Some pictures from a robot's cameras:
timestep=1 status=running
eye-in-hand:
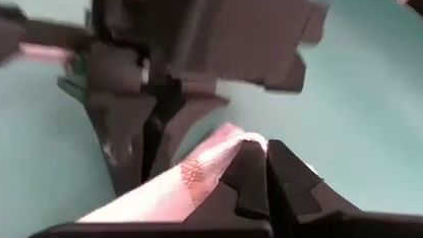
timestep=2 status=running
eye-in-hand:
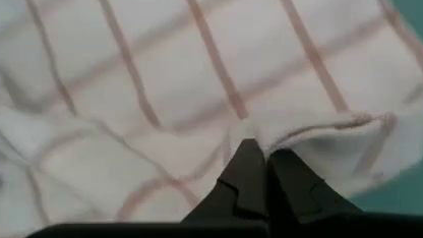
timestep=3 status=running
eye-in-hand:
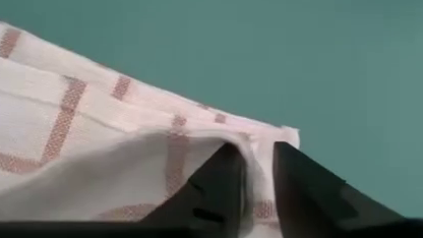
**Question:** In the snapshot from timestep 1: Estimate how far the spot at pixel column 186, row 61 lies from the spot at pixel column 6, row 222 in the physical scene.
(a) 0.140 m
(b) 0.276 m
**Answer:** a

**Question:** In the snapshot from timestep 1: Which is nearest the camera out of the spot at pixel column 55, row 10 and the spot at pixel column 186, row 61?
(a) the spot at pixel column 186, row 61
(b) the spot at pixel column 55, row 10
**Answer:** a

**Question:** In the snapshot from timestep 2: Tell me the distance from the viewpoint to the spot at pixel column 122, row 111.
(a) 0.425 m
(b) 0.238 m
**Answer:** b

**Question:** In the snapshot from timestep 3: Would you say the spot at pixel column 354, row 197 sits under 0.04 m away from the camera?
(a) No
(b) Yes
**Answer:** a

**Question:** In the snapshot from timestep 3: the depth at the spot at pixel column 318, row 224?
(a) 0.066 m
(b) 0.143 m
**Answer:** a

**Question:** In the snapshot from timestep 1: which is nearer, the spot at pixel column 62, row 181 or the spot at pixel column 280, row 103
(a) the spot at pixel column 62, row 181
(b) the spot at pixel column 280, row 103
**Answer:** a

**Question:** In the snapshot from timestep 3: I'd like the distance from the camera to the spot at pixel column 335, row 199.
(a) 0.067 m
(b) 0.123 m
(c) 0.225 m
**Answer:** a

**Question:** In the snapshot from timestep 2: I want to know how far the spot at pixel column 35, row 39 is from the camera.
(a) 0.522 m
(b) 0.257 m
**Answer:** b

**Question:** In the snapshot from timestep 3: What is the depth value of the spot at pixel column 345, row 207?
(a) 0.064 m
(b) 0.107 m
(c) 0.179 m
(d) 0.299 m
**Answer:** a

